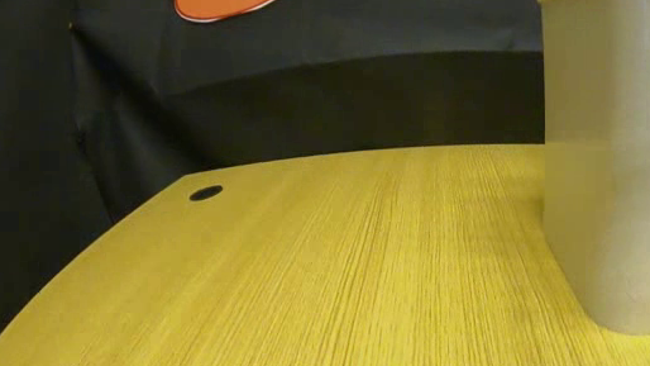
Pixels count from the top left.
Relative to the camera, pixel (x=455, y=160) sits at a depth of 536 millimeters.
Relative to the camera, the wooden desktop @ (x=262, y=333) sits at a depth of 244 millimeters.
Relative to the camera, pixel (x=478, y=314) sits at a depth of 218 millimeters.
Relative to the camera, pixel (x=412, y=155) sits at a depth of 585 millimeters.
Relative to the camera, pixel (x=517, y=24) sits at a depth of 548 millimeters.
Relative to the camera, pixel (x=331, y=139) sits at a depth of 666 millimeters.
